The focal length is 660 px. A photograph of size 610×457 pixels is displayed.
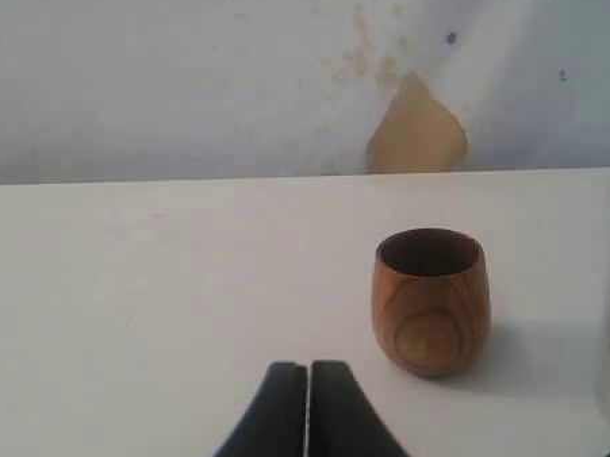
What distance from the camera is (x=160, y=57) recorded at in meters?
0.75

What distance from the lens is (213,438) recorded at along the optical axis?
0.39 m

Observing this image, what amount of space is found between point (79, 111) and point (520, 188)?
0.51m

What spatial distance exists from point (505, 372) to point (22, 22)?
2.093ft

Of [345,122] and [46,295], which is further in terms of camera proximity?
[345,122]

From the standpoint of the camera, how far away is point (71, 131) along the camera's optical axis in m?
0.81

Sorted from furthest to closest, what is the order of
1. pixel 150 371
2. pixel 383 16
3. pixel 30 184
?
pixel 30 184, pixel 383 16, pixel 150 371

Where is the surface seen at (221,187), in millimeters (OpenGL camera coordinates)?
(-96, 47, -759)

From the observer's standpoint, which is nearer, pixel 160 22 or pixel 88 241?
pixel 88 241

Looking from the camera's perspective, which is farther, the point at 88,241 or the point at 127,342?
the point at 88,241

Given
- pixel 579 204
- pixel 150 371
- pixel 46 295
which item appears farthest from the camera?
pixel 579 204

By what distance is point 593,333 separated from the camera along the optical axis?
0.45 meters

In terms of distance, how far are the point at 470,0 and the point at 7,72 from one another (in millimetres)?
528

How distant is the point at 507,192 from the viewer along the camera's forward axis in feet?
2.23

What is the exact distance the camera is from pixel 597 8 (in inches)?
26.43

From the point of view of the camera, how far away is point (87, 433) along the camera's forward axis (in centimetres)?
40.2

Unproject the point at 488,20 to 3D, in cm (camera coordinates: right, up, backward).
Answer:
(19.0, 21.4, -69.1)

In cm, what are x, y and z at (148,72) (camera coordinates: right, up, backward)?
(-18.0, 18.0, -76.3)

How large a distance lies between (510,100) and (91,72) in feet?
1.55

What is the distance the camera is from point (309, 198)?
27.98 inches

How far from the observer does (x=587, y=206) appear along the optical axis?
0.64 meters

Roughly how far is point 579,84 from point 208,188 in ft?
1.36

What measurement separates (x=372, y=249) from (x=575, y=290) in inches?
6.60
